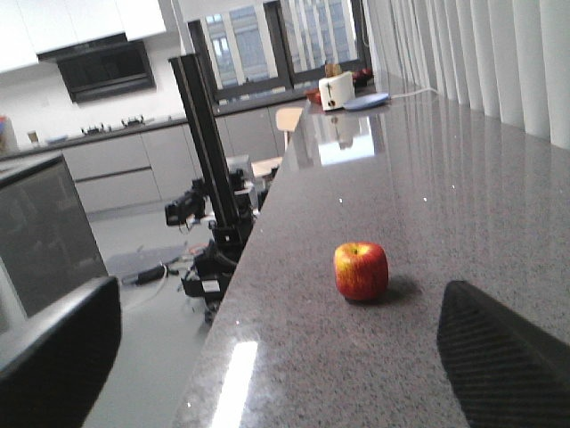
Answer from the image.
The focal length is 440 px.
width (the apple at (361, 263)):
6.3cm
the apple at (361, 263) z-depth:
52.5cm
